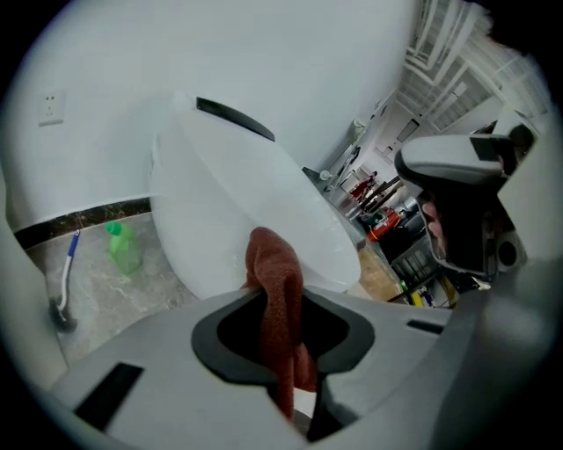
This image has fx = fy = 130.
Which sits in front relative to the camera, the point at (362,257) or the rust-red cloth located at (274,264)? The rust-red cloth located at (274,264) is in front.
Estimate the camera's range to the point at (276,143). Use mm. That's 439 mm.
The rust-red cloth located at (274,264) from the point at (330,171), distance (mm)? Best guess: 2367 mm.
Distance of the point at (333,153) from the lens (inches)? It's 68.1 in away.
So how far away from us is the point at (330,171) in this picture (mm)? Depth: 2111 mm.
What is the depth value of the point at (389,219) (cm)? About 126.2 cm from the camera.
